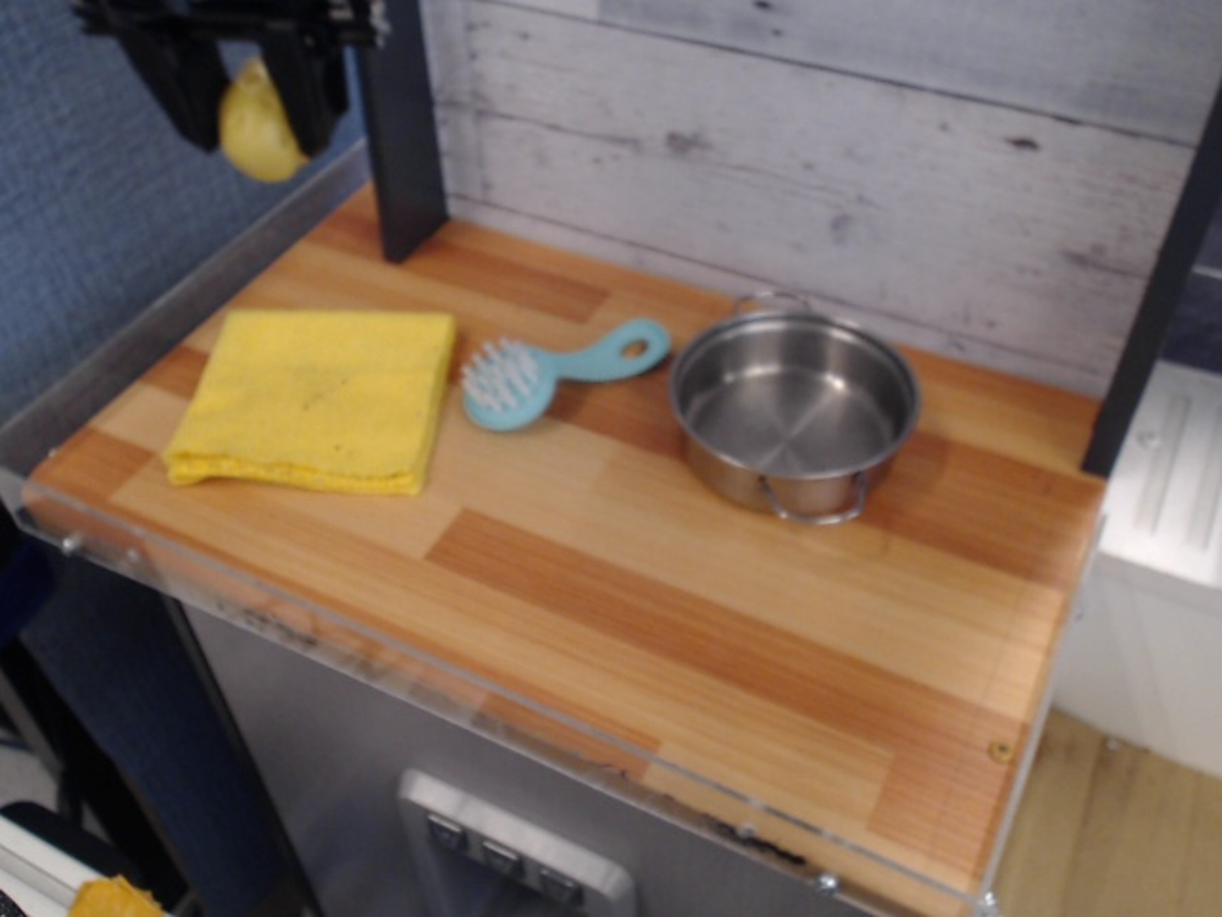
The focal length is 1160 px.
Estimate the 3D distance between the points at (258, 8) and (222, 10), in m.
0.012
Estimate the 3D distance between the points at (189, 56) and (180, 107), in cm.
1.8
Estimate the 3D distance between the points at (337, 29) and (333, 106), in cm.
2.6
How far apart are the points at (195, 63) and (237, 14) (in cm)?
3.5
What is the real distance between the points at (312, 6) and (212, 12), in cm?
3.5
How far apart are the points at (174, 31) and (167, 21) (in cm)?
0.4
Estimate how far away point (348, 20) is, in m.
0.349
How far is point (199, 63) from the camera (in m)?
0.383
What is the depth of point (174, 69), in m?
0.370
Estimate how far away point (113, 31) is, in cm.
37.0
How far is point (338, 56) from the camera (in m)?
0.379
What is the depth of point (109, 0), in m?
0.366
